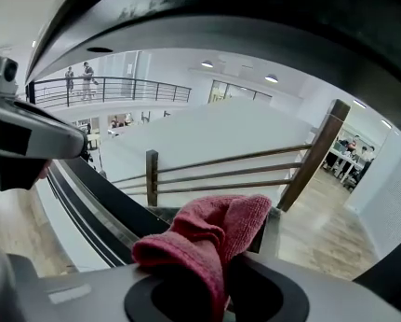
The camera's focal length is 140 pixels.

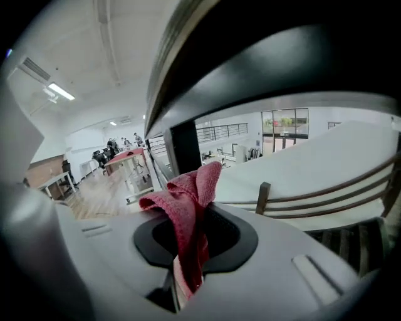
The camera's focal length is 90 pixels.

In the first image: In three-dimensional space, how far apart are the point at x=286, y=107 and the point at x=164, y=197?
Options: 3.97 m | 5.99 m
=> 5.99 m
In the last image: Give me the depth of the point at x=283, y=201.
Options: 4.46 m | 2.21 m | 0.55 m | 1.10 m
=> 1.10 m
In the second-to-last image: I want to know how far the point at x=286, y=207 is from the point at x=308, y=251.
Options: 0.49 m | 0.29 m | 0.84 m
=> 0.49 m
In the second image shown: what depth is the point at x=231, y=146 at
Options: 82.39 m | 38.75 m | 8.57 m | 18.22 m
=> 8.57 m
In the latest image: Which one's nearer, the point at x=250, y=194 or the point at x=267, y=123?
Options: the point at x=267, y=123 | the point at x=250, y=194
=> the point at x=250, y=194
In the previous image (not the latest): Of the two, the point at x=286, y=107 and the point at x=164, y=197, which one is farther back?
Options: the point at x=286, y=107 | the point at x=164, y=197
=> the point at x=286, y=107
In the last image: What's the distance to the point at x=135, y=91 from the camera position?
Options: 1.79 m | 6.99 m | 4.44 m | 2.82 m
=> 2.82 m
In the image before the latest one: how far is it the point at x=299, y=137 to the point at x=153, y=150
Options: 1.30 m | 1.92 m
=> 1.92 m
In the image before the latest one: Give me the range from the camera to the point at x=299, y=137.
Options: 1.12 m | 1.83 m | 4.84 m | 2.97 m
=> 1.12 m
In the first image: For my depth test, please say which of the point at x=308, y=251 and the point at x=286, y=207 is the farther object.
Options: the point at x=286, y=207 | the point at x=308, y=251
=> the point at x=286, y=207
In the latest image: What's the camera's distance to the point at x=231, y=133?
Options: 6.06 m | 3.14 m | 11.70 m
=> 6.06 m
